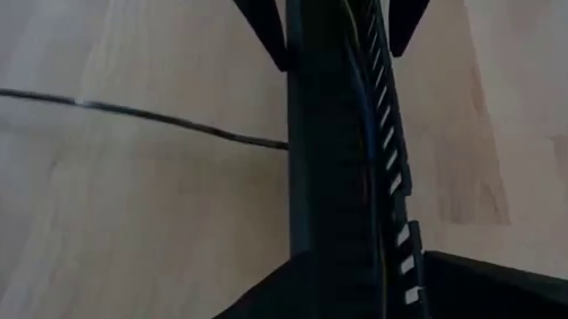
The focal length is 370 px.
Operator: How far do I need to slide sideways to line up with the thin black strip? Reply in plain English.
Robot: To line the gripper up with the thin black strip, it needs to move 0.201 m left.
Operator: 0.24 m forward along the gripper axis — would that still leave it short of the thin black strip?
Robot: no
Operator: Gripper vs the thin black strip in the camera picture: move up or move down to point straight at it? Reply in plain English.
Robot: To face the thin black strip head-on, the arm should shift in its camera frame up.
